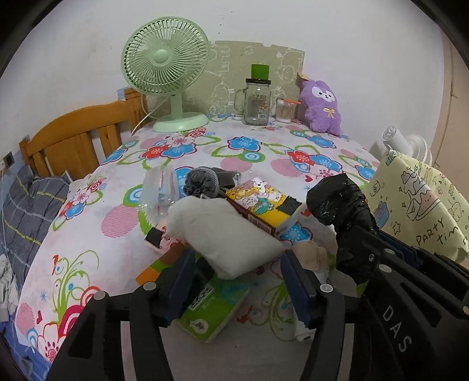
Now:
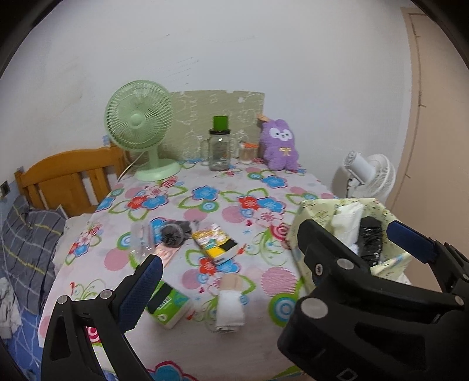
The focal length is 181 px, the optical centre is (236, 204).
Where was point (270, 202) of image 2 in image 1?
[325, 160]
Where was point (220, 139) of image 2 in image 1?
[259, 89]
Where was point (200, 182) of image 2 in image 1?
[236, 133]
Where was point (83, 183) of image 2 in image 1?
[92, 143]
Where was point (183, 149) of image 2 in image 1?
[211, 103]
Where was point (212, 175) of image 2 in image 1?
[249, 128]
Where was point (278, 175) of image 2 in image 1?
[323, 137]
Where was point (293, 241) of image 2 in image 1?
[374, 202]
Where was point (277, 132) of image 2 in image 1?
[320, 92]
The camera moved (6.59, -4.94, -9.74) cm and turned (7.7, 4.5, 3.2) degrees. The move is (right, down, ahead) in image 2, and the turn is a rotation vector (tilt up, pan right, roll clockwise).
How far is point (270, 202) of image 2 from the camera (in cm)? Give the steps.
Match in image 1: (325, 160)
Lens distortion: too large to triangulate
Depth by eye ≈ 45.9 cm
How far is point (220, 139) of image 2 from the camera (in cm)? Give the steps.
Match in image 1: (259, 89)
Lens distortion: too large to triangulate
Depth by eye ≈ 56.5 cm
